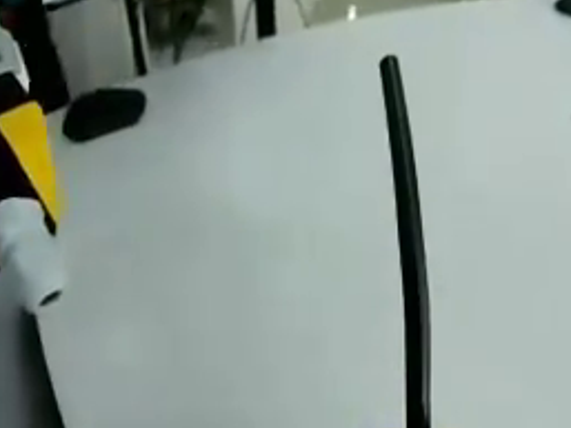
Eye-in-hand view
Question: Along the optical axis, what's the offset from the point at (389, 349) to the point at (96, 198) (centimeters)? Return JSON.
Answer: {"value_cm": 12.4}

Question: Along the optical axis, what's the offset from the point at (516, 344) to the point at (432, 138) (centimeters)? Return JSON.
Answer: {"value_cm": 16.5}

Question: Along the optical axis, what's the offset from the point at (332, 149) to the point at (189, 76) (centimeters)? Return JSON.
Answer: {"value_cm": 12.3}

